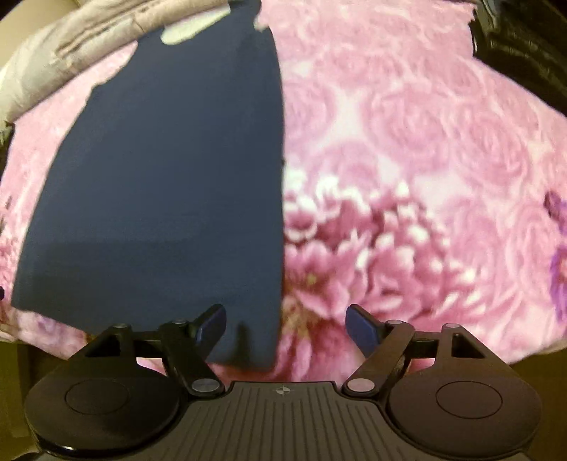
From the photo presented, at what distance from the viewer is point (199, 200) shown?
25.9 centimetres

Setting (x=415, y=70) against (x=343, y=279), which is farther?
(x=415, y=70)

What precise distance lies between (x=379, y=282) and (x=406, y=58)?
1.170 ft

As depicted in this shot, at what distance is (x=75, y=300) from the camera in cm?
23.5

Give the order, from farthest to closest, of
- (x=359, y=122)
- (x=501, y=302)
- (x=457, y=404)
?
1. (x=359, y=122)
2. (x=501, y=302)
3. (x=457, y=404)

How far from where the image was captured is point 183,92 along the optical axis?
324 millimetres

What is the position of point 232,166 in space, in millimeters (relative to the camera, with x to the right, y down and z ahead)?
(-50, -87, 268)

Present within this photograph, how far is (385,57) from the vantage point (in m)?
0.301

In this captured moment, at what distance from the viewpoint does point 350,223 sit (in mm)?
232

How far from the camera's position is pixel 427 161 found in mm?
239

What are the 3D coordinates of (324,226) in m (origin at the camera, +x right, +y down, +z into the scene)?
(0.040, -0.020, 0.235)

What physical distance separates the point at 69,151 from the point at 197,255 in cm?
34.7

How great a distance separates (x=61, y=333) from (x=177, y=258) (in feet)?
0.723

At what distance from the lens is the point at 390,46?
0.310 m

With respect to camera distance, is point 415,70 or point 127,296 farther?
point 415,70

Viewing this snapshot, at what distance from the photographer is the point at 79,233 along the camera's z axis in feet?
0.883

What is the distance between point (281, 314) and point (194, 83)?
35.2 cm

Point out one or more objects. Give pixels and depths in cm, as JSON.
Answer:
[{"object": "navy garment", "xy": [170, 184], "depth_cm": 27.0}]
